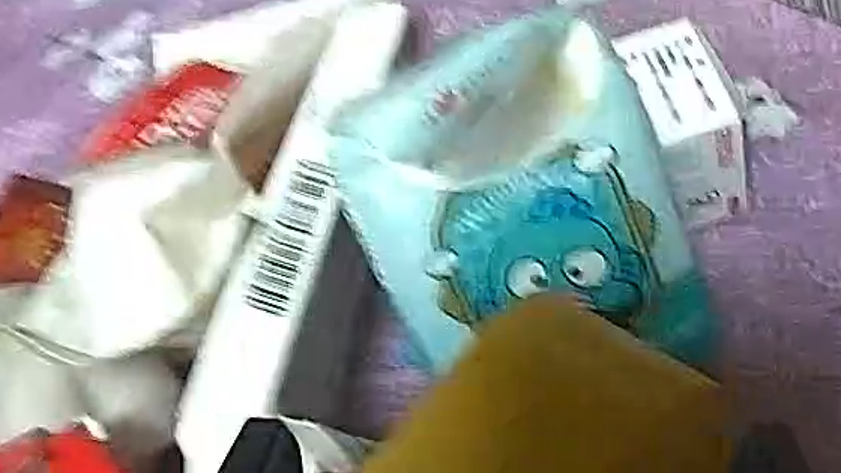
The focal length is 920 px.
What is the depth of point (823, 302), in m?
0.192
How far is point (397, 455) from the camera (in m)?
0.125
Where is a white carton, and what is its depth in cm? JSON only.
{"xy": [684, 89], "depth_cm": 19.6}
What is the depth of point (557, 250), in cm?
17.3
